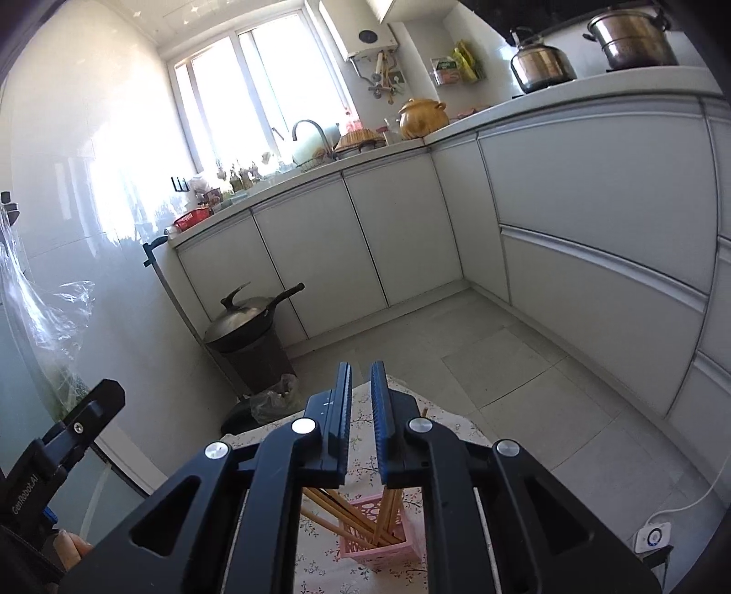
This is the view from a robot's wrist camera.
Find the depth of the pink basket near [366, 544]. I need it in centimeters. 23.3 centimeters.
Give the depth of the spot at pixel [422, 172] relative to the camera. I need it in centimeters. 112.3 centimeters.
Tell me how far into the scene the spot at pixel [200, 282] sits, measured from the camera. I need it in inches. 44.2 inches.
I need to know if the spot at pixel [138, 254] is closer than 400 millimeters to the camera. Nope.
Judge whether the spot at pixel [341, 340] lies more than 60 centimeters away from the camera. Yep.
